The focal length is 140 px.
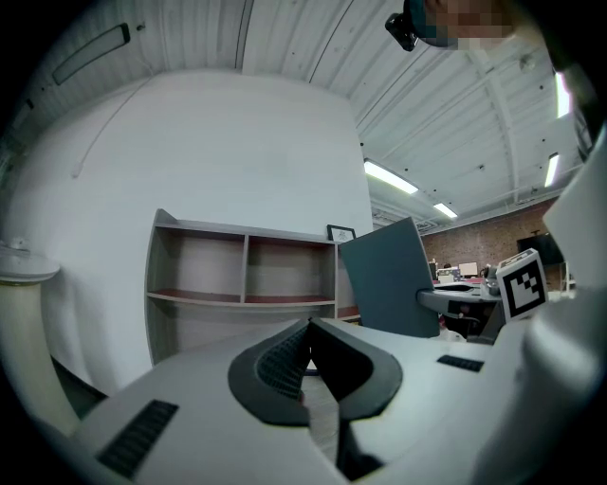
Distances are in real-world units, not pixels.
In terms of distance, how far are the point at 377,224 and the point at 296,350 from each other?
178.16 inches

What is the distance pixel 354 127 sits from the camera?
93.5cm

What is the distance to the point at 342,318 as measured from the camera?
0.475 m

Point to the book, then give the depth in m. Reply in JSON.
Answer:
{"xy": [393, 279], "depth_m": 0.233}

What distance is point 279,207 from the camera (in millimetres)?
602

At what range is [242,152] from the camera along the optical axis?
1.921 feet

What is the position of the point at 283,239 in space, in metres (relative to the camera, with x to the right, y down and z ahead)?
(-0.073, -0.023, 0.463)

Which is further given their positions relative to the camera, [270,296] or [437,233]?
[437,233]

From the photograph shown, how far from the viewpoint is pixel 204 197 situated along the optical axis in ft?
1.639

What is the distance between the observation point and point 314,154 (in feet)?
2.379

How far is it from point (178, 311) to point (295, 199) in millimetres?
663

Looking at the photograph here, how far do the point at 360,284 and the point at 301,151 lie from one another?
2.446ft

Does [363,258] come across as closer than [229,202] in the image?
Yes

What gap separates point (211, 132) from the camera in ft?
1.791

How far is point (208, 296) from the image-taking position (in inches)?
15.50

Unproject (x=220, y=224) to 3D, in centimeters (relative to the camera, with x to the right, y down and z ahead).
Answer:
(-33.1, -8.6, 50.7)

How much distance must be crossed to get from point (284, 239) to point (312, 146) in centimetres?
63.2

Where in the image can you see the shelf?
(246, 276)

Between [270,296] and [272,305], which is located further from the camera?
[270,296]
